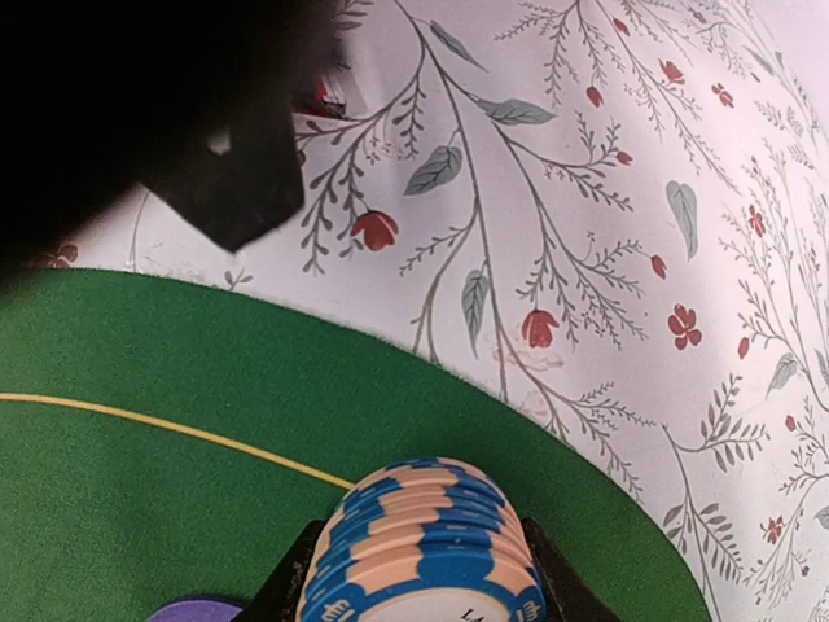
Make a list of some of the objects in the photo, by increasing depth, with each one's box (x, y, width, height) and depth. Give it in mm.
1. green round placemat: [0, 271, 710, 351]; 84 mm
2. red object: [351, 211, 48, 40]; 117 mm
3. red object: [522, 310, 36, 39]; 122 mm
4. red object: [668, 305, 34, 46]; 135 mm
5. floral tablecloth: [40, 0, 789, 622]; 135 mm
6. red object: [659, 61, 26, 23]; 166 mm

